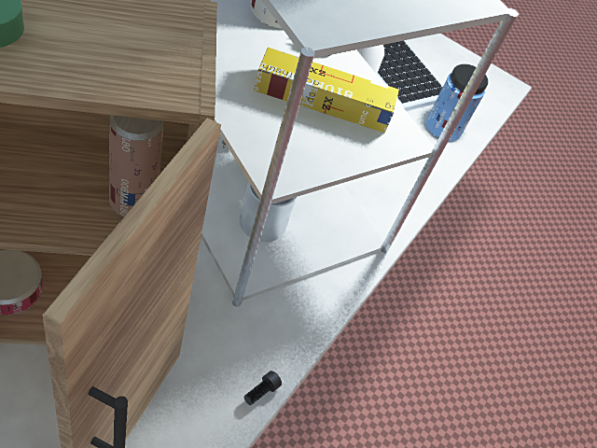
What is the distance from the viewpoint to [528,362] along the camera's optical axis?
1.794m

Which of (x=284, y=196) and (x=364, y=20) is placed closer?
(x=364, y=20)

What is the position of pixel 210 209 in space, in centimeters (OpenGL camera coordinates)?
(-13.7, 2.3, -108.7)

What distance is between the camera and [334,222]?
1125mm

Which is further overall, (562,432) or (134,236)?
(562,432)

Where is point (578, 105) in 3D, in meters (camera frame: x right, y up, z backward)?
(1.009, 0.428, -2.519)

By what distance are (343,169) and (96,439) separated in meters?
0.430

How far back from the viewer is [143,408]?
86.3 centimetres

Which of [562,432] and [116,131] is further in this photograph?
[562,432]

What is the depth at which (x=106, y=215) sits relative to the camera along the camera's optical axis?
2.541 ft

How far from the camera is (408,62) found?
1.414 metres

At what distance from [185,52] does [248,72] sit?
1.063 feet

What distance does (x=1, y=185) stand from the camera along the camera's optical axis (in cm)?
76.8

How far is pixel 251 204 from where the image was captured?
1021 millimetres

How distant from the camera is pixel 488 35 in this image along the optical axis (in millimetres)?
2663

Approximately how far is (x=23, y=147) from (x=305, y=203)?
0.469 meters
